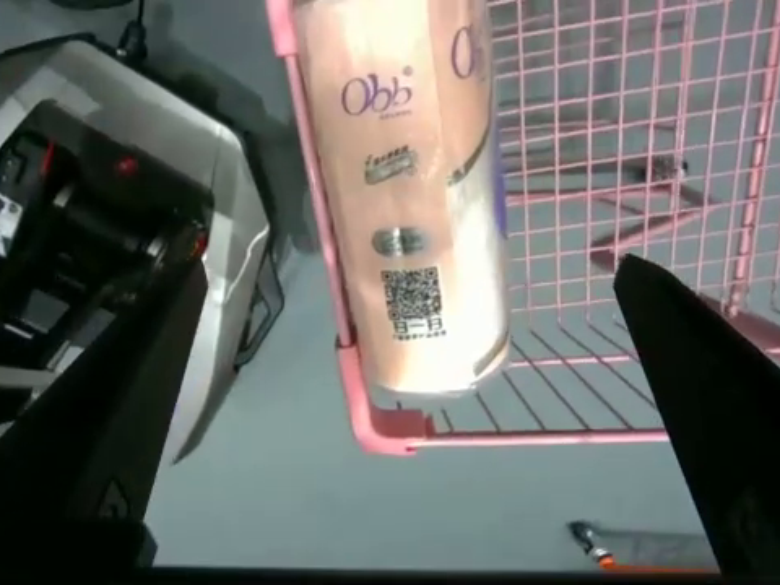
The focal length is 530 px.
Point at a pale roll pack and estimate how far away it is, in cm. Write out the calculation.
Position in the image: (410, 194)
Opposite edges: (327, 199), (494, 188)
Size in the image = √((494 - 327)² + (199 - 188)²) = 167 px
Actual size ≈ 7.9 cm
Distance = focal length × actual size / size in the image = 530 × 7.9 / 167 = 25.1 cm
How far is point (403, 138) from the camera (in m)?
0.22
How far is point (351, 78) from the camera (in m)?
0.22
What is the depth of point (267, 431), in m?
1.17
